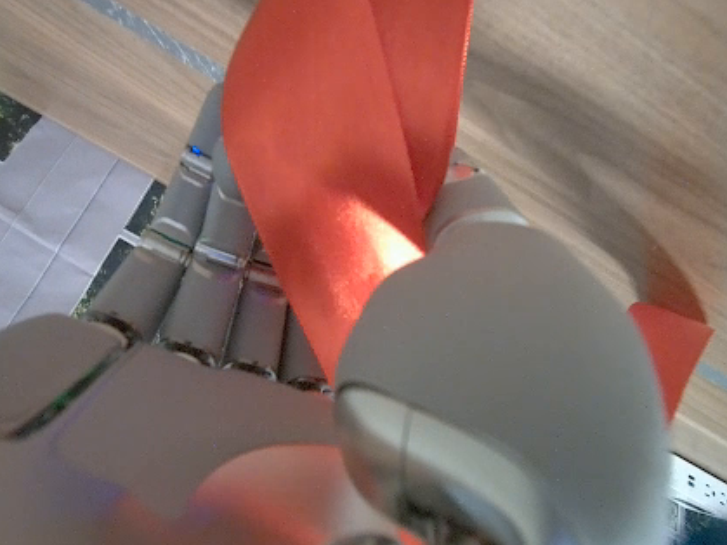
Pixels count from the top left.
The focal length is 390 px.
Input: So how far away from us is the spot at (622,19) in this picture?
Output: 0.172 metres
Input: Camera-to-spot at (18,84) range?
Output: 0.388 metres
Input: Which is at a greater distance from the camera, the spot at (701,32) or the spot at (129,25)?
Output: the spot at (129,25)
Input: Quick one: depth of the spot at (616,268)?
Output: 0.308 metres
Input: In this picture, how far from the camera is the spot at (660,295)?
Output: 0.320 metres
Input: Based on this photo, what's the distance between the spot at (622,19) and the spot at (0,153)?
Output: 0.589 metres
